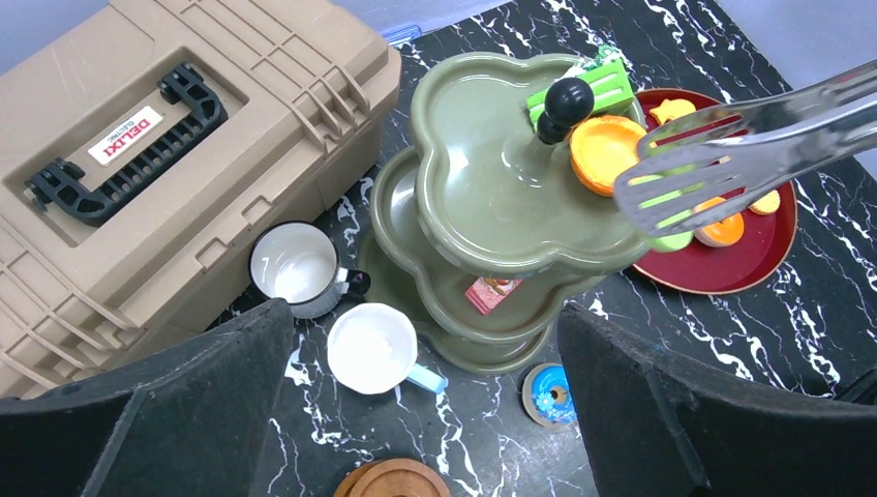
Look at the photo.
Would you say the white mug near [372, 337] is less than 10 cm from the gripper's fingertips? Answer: No.
